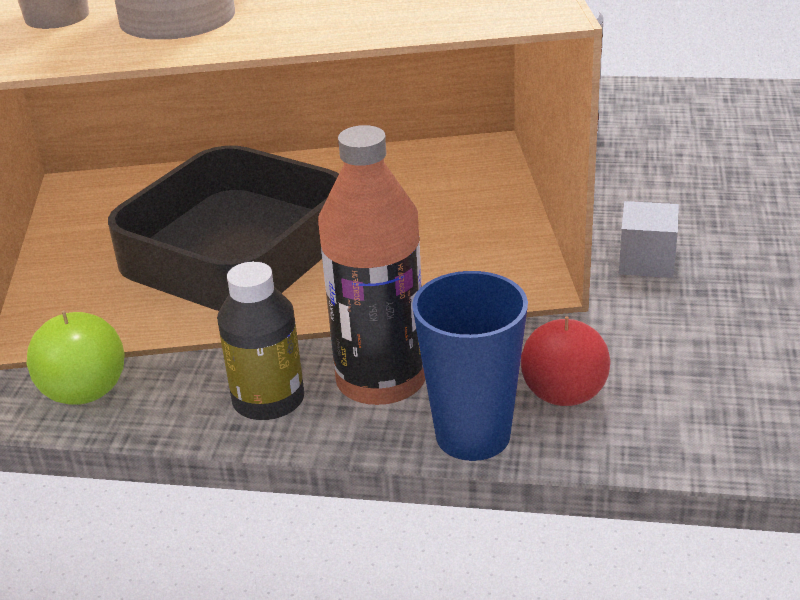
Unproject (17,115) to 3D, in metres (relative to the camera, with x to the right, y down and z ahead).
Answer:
(-0.342, -0.165, 1.052)

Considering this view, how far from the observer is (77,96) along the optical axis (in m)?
1.089

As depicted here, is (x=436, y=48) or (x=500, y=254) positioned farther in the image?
(x=500, y=254)

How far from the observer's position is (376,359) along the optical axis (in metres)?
0.809

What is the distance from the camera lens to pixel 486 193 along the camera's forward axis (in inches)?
41.56

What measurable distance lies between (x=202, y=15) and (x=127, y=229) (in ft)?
0.821

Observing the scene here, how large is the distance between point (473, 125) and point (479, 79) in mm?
48

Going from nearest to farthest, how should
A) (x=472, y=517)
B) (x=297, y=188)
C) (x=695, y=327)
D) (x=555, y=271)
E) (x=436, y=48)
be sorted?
(x=436, y=48), (x=695, y=327), (x=555, y=271), (x=297, y=188), (x=472, y=517)

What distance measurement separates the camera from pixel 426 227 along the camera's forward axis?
101.4 centimetres

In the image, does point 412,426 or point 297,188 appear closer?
point 412,426

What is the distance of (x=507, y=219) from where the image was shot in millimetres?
1017

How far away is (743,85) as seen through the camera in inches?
47.97

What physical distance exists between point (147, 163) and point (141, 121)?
0.147ft

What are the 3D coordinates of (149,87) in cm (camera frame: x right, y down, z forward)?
(-23.2, -19.7, 109.1)

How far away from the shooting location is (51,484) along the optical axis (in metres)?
1.863

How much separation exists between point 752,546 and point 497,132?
84.4 centimetres

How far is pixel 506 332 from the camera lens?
28.11 inches

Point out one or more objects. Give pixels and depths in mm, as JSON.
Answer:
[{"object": "tray", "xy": [222, 223], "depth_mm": 1031}, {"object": "cup", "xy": [471, 363], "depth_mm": 722}]
